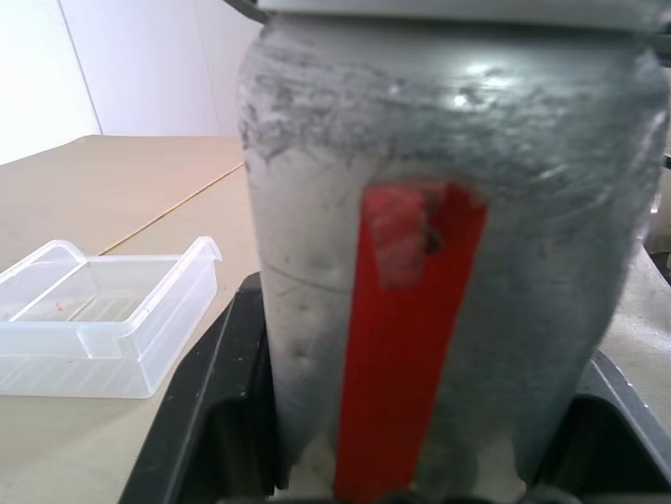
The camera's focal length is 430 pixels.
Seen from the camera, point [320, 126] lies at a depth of 54 millimeters.
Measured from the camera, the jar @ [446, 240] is 54 millimeters away.
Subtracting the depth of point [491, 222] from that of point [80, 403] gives 153 millimeters.
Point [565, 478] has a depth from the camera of 63 millimeters.
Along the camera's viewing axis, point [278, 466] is 66 millimeters out.
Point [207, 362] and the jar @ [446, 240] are 38 millimeters apart.
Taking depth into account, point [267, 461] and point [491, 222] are 47 millimeters apart.
